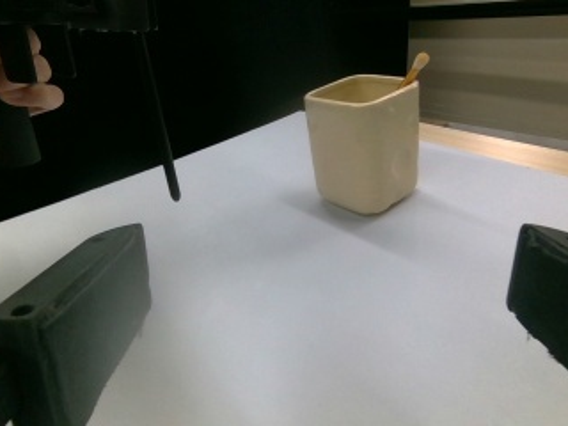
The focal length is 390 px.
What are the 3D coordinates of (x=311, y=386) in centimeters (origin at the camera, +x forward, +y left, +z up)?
(22.4, -1.6, -10.1)

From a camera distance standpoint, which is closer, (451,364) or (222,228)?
(451,364)

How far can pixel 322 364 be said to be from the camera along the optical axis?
23.5 cm

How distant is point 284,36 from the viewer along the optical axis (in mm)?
904

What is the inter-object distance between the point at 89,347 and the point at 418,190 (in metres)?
0.36

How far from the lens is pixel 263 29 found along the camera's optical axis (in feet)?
2.82

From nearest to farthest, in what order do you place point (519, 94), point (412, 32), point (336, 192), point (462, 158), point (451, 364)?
point (451, 364) < point (336, 192) < point (462, 158) < point (519, 94) < point (412, 32)

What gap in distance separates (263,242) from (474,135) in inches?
13.89

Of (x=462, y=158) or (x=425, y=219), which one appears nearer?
(x=425, y=219)

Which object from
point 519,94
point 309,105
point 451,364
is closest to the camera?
point 451,364

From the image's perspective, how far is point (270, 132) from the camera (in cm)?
61.4

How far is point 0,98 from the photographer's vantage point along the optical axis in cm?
22.4

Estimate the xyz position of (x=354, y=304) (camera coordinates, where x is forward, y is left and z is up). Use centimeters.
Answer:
(27.2, -5.0, -6.5)

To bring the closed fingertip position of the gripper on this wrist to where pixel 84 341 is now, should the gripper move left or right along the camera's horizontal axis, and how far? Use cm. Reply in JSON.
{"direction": "left", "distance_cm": 4.6}

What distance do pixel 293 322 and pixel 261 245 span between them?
0.328 feet

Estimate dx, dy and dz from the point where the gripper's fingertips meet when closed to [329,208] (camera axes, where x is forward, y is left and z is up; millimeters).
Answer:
(275, -34, 11)

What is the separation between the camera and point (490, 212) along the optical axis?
336mm

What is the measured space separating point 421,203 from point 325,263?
12.1 centimetres

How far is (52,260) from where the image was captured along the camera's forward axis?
39.2cm

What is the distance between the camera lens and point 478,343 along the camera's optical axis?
22.8 centimetres

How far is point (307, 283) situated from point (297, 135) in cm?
32.5

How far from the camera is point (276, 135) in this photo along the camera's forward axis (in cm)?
59.3

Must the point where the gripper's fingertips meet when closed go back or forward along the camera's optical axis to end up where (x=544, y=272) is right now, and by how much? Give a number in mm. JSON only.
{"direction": "back", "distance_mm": 34}

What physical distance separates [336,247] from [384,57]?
1.07 m

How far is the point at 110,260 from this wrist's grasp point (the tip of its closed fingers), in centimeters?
5.9

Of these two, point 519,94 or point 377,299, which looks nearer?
point 377,299

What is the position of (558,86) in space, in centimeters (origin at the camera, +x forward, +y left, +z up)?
(122.4, -89.6, 41.4)
